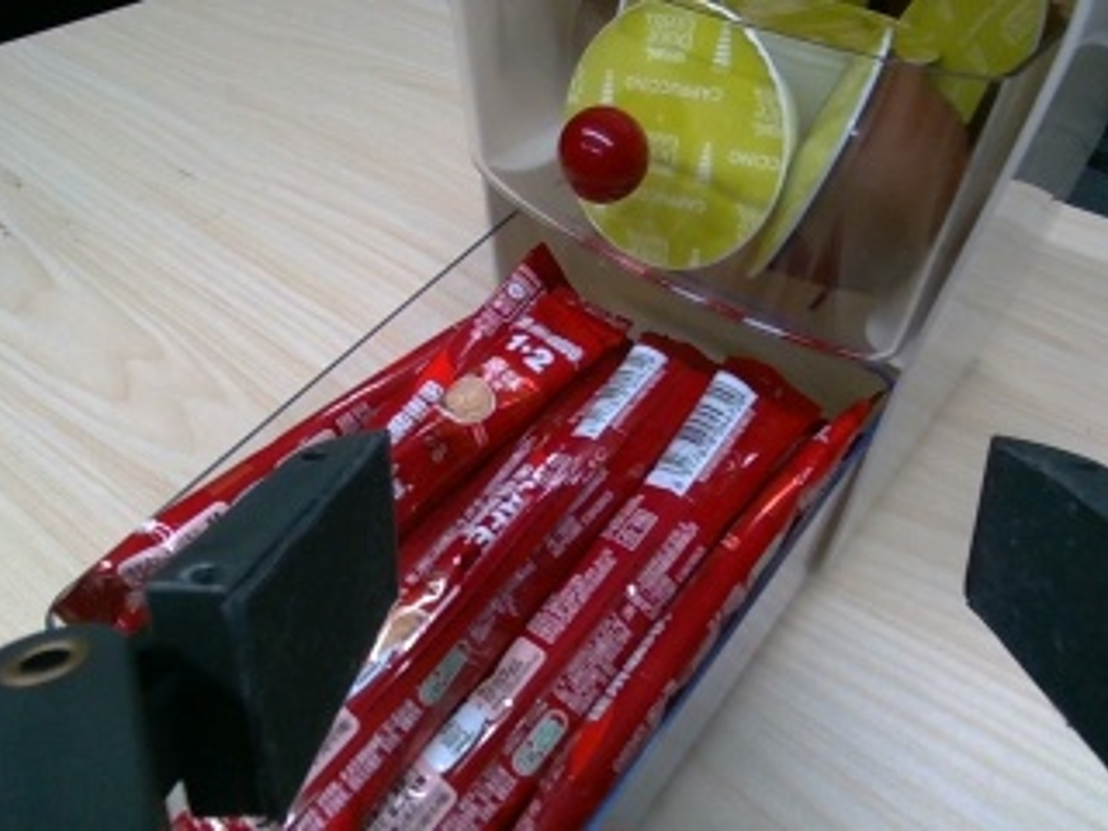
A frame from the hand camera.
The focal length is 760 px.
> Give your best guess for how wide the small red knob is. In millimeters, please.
16 millimeters
